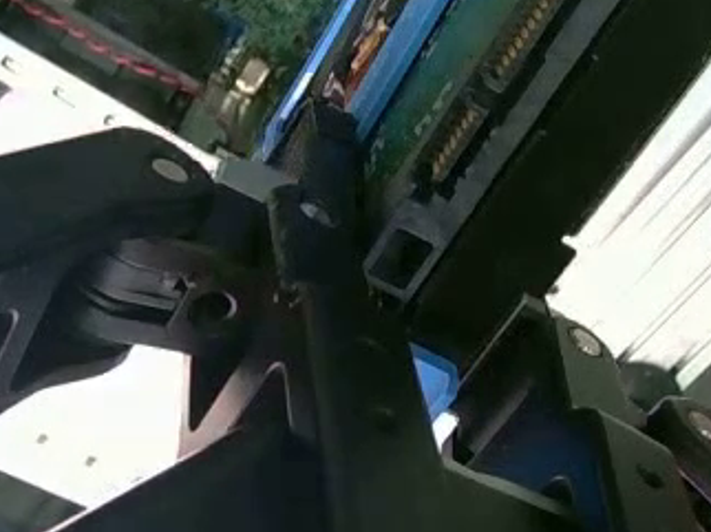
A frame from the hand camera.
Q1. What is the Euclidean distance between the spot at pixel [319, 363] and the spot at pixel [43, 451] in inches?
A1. 25.5 inches

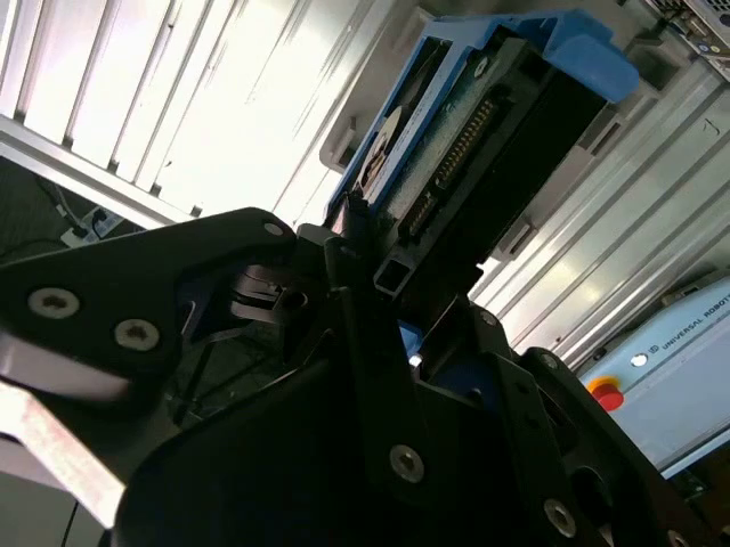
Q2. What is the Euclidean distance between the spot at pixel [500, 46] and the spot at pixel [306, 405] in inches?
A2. 4.0 inches

